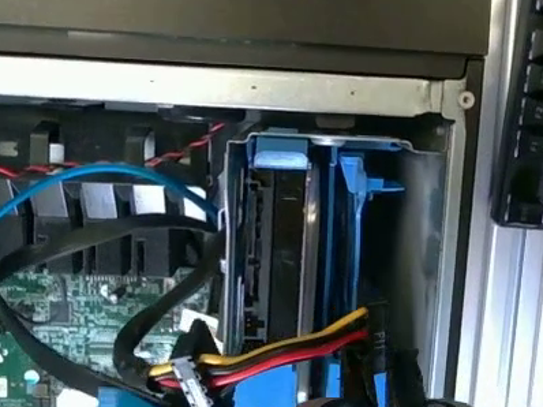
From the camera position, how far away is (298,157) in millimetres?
163

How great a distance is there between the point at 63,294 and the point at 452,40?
265 millimetres

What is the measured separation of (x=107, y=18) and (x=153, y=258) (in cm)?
12.0

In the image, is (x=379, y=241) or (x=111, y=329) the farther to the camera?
(x=111, y=329)

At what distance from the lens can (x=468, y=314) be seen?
0.341 metres

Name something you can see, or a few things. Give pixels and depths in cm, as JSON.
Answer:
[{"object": "blue-railed disk", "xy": [287, 251], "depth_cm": 18.0}, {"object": "green motherboard", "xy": [49, 306], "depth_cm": 32.9}]

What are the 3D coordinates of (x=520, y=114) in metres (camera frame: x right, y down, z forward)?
(0.142, -0.051, 0.291)

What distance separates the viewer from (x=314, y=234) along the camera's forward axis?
183 millimetres

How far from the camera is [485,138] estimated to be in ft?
1.037

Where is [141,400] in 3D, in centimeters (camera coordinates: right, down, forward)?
(-3.8, 5.8, 16.9)

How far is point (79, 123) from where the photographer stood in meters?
0.222

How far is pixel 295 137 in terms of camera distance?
0.169 m

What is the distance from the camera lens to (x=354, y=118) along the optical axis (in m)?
0.159

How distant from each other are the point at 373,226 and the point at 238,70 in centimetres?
9.2

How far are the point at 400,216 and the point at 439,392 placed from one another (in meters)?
0.068

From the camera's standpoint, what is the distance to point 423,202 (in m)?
0.200

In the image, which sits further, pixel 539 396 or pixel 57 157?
pixel 539 396

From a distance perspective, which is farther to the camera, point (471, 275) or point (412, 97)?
point (471, 275)
